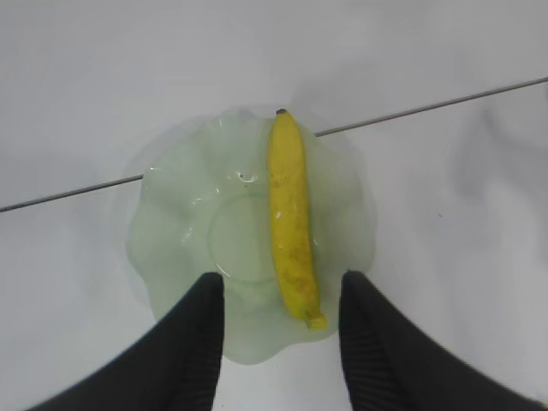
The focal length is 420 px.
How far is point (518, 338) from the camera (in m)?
0.40
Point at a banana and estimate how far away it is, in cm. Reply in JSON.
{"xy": [292, 223], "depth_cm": 38.8}
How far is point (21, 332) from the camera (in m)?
0.40
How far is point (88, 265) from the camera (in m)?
0.42
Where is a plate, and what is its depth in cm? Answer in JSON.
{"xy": [171, 247], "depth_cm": 39.4}
